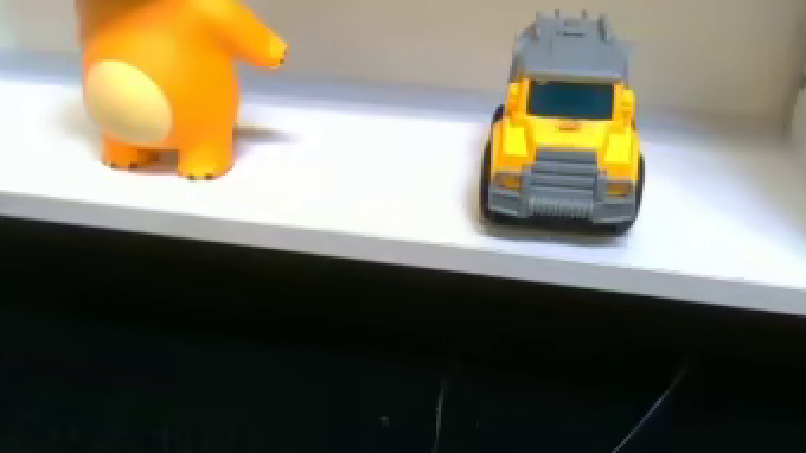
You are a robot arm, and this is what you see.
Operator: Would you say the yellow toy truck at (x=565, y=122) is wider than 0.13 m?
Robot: No.
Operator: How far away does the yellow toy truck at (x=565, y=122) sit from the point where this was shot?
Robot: 289 mm.
